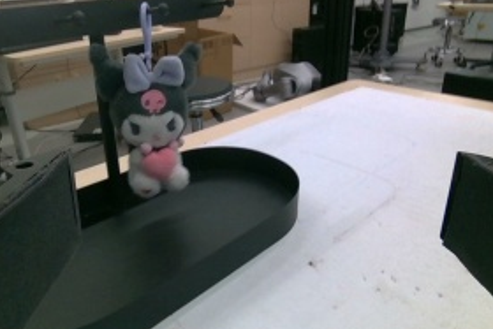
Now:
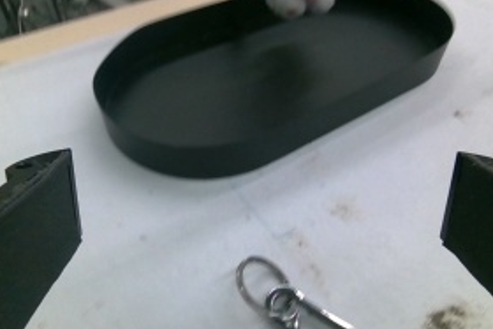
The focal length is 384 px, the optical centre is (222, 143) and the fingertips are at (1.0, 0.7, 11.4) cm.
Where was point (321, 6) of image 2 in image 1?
[174, 184]
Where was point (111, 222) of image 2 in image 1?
out of view
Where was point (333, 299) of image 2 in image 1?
out of view
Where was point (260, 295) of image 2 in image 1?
out of view
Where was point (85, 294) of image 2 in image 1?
out of view
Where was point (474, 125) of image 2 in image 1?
[326, 272]
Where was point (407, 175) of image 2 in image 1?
out of view
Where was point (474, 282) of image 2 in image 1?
out of view
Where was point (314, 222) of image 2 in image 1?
out of view
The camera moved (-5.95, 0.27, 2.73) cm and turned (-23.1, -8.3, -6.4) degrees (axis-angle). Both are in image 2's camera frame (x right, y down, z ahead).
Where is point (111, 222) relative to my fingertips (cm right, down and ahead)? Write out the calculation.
In image 1: out of view, so can't triangulate
Depth ≈ 21.8 cm
Right of the camera = (x - centre x) * depth / focal length = (111 - 222) * 21.8 / 384 = -6.3 cm
Down from the camera = (y - centre y) * depth / focal length = (222 - 143) * 21.8 / 384 = 4.5 cm
Offset = (right, down, depth) - fingertips = (-6.3, 4.5, 21.8) - (1.0, 0.7, 11.4) = (-7.3, 3.8, 10.4) cm
Between the fingers? no
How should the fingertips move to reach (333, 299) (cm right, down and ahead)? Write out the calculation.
In image 1: out of view, so can't triangulate
Depth ≈ 18.4 cm
Right of the camera = (x - centre x) * depth / focal length = (333 - 222) * 18.4 / 384 = 5.3 cm
Down from the camera = (y - centre y) * depth / focal length = (299 - 143) * 18.4 / 384 = 7.5 cm
Offset = (right, down, depth) - fingertips = (5.3, 7.5, 18.4) - (1.0, 0.7, 11.4) = (4.3, 6.8, 7.0) cm
Between the fingers? no
